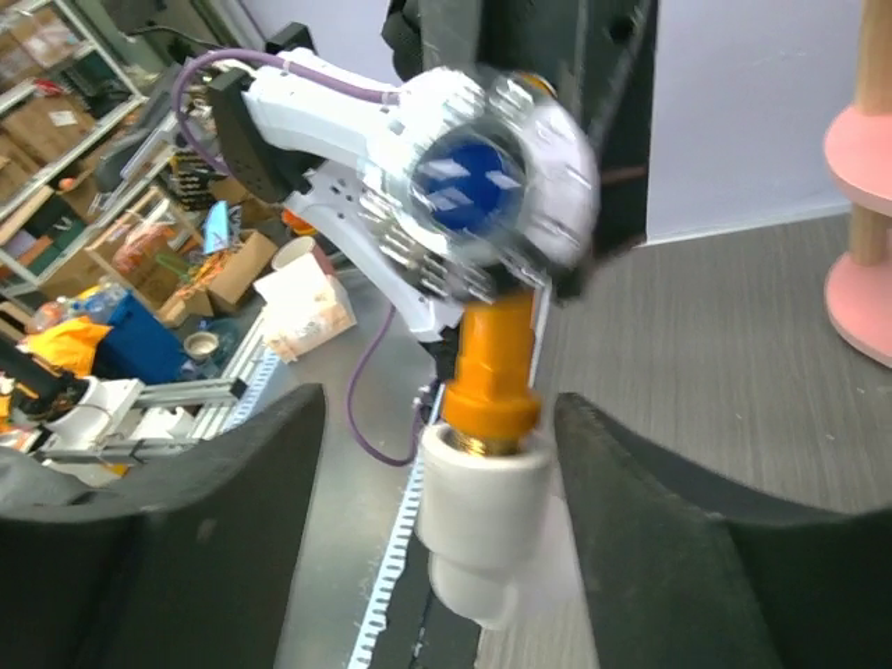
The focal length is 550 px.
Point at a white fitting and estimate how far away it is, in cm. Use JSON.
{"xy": [481, 512], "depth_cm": 13.3}
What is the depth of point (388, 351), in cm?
80.5
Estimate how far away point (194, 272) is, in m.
2.768
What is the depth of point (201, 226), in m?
3.109
